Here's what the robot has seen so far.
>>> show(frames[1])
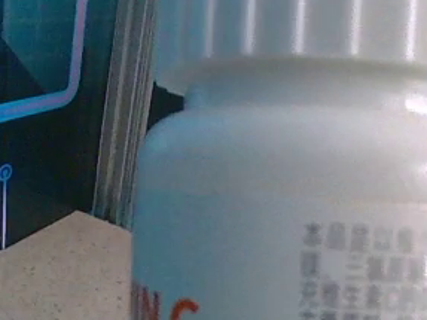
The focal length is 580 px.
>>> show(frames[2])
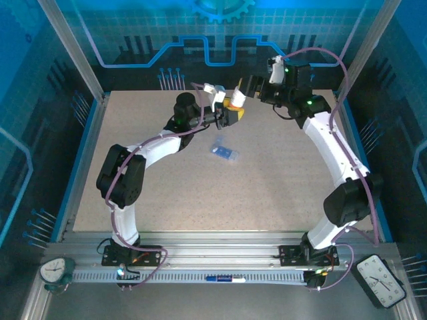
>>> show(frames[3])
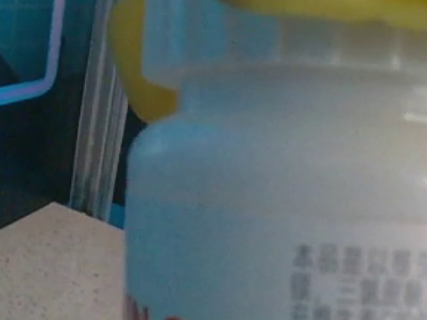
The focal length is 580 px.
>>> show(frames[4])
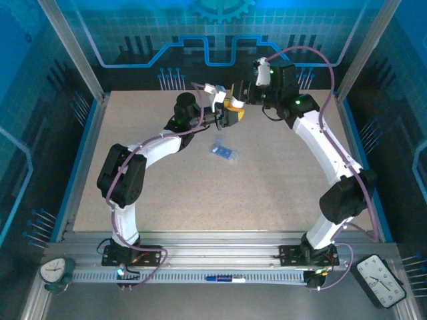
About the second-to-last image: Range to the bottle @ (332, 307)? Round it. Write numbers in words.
Four centimetres.
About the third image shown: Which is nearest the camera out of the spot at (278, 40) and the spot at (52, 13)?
The spot at (278, 40).
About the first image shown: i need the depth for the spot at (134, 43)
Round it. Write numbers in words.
Sixty-nine centimetres.
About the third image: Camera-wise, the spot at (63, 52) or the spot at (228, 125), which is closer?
The spot at (228, 125).
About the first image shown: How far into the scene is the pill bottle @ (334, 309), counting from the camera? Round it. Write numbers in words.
Four centimetres.
